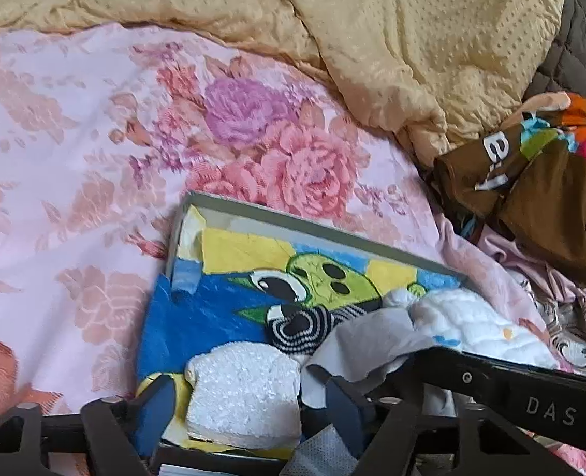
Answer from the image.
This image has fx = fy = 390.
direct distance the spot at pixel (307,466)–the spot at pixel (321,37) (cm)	58.0
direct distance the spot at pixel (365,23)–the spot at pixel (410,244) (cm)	47.0
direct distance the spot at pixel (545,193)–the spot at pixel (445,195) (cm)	16.7
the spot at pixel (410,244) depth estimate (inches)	19.2
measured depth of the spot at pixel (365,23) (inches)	26.4
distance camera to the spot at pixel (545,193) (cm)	49.4
